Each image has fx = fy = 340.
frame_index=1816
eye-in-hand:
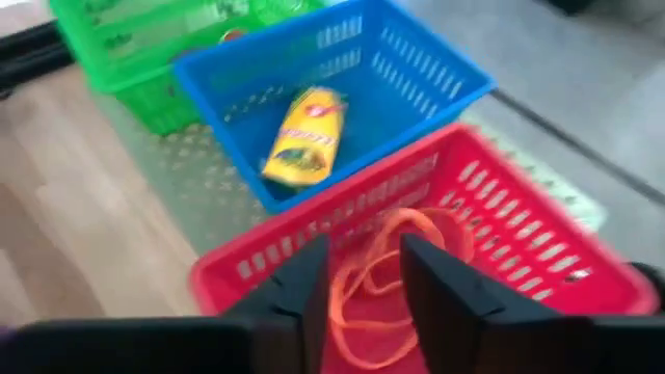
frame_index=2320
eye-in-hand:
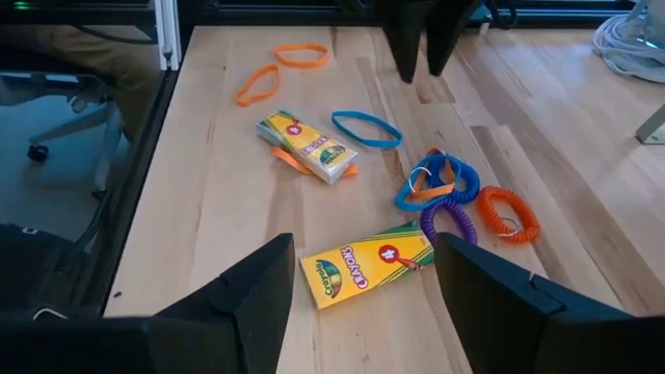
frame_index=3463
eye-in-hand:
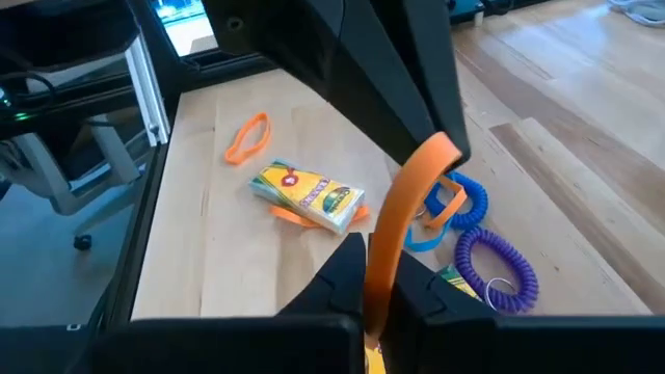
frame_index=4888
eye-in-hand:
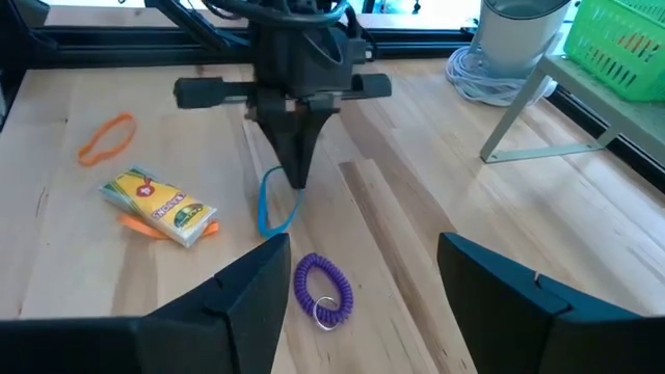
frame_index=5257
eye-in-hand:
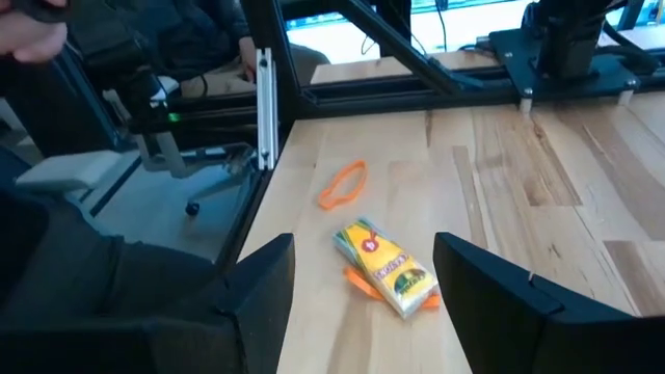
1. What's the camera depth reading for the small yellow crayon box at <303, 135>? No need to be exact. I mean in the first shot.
approximately 20 cm
